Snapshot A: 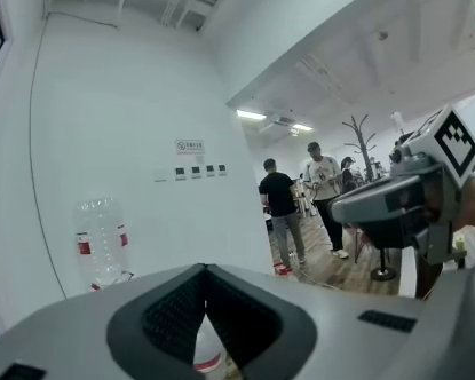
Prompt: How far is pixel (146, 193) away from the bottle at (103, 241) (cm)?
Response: 45.3 centimetres

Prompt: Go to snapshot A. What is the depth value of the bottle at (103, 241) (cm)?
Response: 61.3 centimetres

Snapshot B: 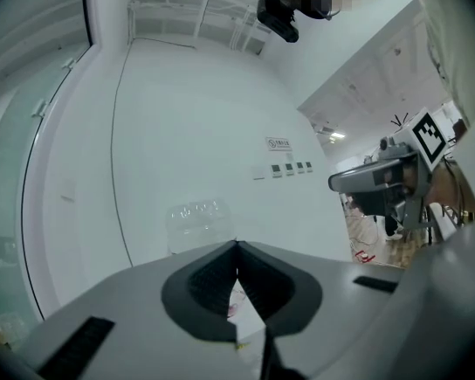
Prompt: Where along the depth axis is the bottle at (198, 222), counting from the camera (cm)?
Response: 38.6 centimetres

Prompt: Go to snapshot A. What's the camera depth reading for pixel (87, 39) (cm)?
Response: 79.3 centimetres

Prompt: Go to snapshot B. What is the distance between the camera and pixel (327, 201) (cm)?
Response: 108.8 centimetres

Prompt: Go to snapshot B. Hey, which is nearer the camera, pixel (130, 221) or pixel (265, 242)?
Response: pixel (130, 221)

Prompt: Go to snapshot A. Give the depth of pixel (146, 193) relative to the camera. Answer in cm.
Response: 101.3 centimetres

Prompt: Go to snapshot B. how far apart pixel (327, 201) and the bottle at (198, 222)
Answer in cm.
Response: 116.9 centimetres

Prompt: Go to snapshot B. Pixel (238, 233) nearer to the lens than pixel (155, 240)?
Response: no

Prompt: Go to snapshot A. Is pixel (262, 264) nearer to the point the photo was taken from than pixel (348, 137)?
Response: yes

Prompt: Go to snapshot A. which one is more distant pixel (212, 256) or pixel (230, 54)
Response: pixel (230, 54)

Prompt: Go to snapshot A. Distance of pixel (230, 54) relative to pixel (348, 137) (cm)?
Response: 554.9 centimetres

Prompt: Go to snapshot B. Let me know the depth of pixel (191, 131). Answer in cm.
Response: 70.6 centimetres

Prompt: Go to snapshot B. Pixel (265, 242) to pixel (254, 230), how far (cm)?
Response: 10.5 centimetres

